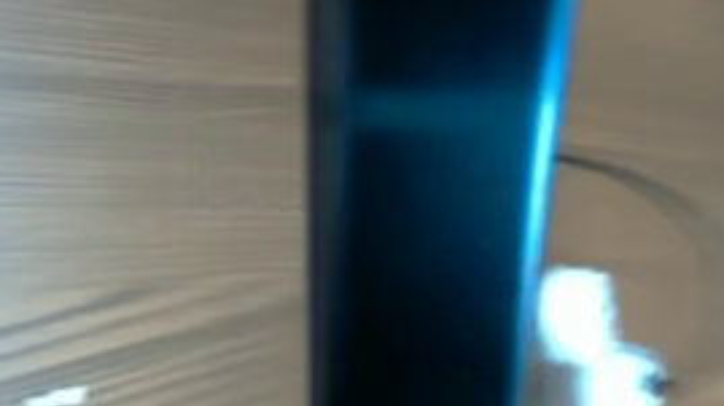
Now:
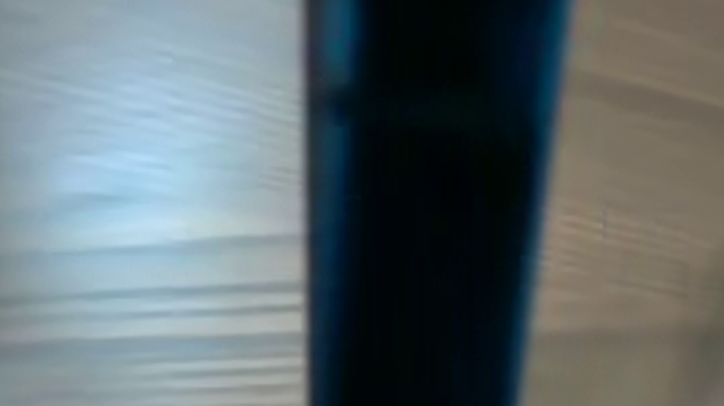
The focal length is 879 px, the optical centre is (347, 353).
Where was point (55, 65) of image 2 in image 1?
out of view
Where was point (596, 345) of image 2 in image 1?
[225, 335]
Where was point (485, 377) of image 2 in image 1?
on the gripper
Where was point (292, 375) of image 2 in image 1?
out of view
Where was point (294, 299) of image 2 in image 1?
out of view
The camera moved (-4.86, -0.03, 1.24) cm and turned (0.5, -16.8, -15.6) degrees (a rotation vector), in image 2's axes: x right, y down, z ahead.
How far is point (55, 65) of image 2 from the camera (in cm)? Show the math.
Same point in image 1: out of view, so can't triangulate
Depth by eye ≈ 29.4 cm
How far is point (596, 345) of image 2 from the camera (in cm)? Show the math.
Same point in image 1: (225, 335)
Lens distortion: small
Without the rotation = (225, 335) rotated by (-0.5, 16.8, 15.6) degrees = (490, 346)
Disparity in x = 490 - 596 = -106 px
Pixels from centre = 490 - 347 = 143 px
Depth = (focal length * move right - pixels from centre * move ahead) / disparity = (879 * (-4.86) - 143 * 1.24) / (-106) = (-4271.94 - 177.32) / (-106) = -4449.26 / (-106) = 42.0 cm
